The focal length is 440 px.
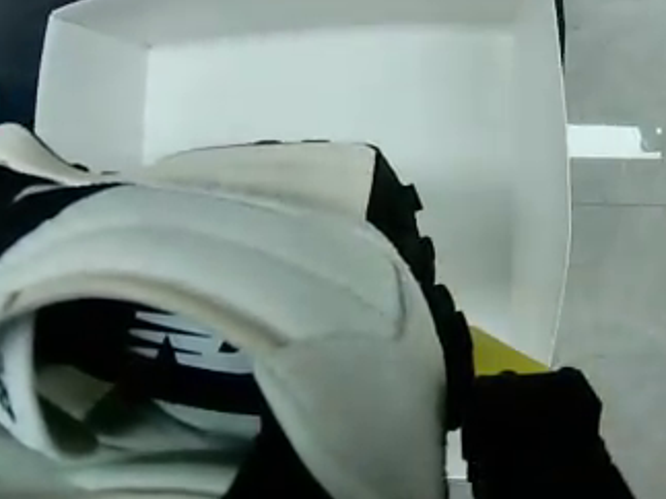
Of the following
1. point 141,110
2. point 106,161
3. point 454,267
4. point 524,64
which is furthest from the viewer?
point 141,110

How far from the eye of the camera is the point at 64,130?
314mm

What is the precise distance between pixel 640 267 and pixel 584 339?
257 mm

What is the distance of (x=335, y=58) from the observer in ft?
1.117

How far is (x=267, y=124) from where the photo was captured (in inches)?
14.62

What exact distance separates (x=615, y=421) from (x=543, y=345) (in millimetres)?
1252

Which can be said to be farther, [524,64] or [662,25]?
[662,25]

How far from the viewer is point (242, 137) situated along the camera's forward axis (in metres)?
0.383

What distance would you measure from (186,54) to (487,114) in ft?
0.969

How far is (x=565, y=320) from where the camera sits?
3.489 ft

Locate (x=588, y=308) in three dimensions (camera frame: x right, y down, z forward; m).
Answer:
(0.682, 0.185, 1.035)

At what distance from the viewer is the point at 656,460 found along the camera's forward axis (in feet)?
3.473

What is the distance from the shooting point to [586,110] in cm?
92.3

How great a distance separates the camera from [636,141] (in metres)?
0.895

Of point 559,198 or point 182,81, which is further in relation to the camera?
point 182,81

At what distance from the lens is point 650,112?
33.94 inches

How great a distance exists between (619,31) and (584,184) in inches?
16.95

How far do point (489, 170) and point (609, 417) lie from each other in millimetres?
1203

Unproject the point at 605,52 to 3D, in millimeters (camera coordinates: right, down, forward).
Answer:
(689, -495, 869)

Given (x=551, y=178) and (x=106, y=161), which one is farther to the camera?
(x=106, y=161)

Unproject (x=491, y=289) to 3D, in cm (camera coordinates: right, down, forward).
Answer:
(12.7, 3.5, 33.6)

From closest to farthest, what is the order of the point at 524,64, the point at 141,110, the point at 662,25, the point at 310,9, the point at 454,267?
the point at 524,64 < the point at 310,9 < the point at 454,267 < the point at 141,110 < the point at 662,25

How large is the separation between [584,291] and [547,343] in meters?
1.002
